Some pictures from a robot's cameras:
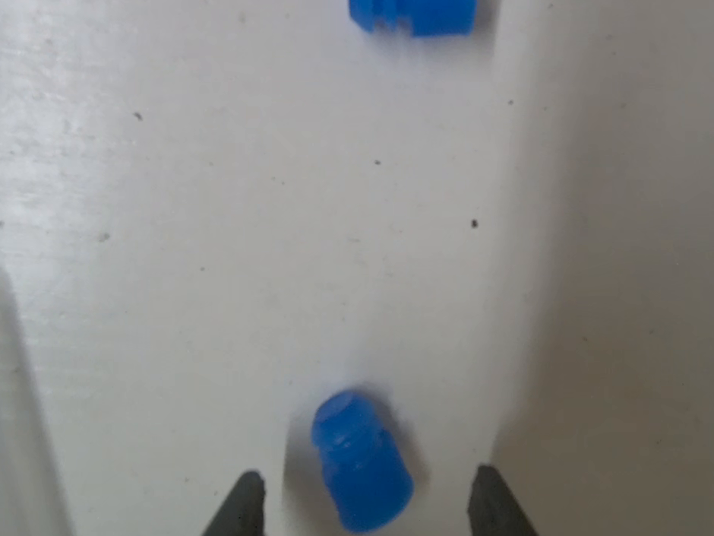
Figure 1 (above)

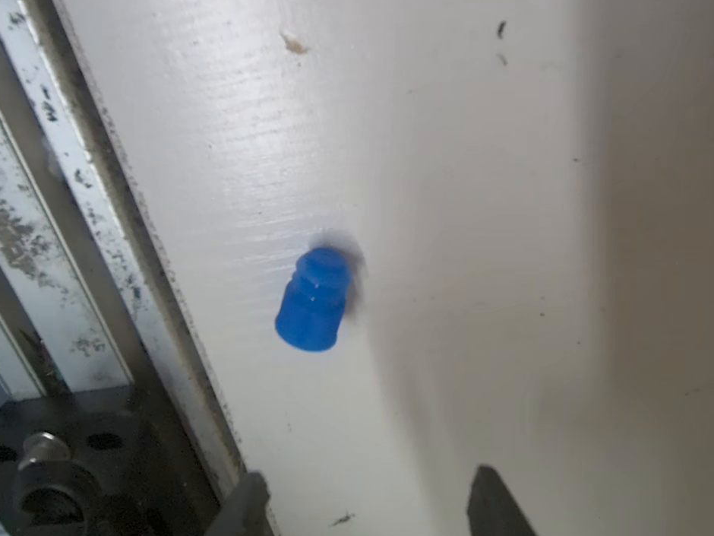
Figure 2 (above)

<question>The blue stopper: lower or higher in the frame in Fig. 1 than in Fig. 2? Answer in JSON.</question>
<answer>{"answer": "lower"}</answer>
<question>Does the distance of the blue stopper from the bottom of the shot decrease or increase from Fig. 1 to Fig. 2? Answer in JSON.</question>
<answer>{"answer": "increase"}</answer>
